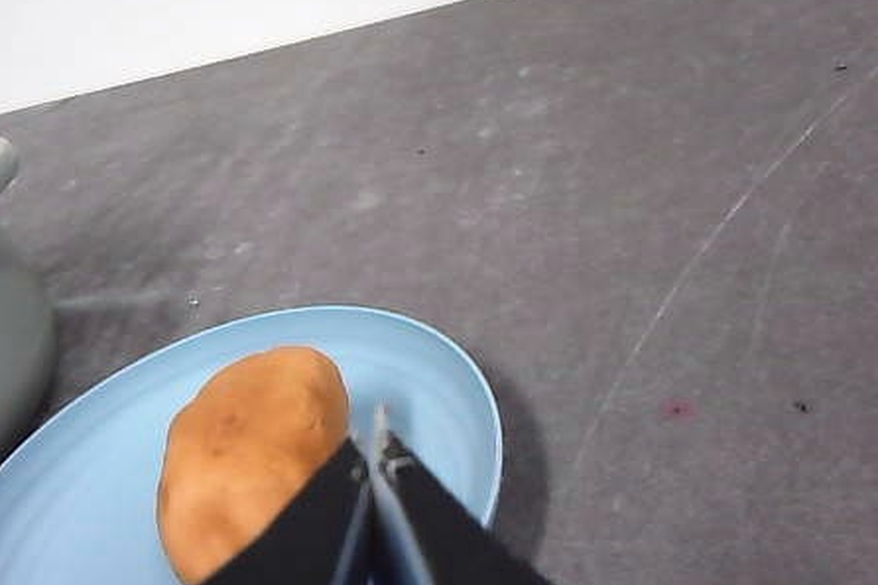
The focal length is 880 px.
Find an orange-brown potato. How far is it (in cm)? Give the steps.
Location: (268, 416)
Edges: (162, 535), (326, 357)
Span in the image = √((326 - 162)² + (535 - 357)²) = 242 px
Real span ≈ 7.8 cm
Depth = focal length · real span / span in the image = 880 · 7.8 / 242 = 28.4 cm
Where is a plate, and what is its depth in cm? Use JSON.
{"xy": [54, 544], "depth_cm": 32.1}
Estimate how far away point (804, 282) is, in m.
0.327
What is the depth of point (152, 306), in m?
0.472
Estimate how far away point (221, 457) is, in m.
0.258
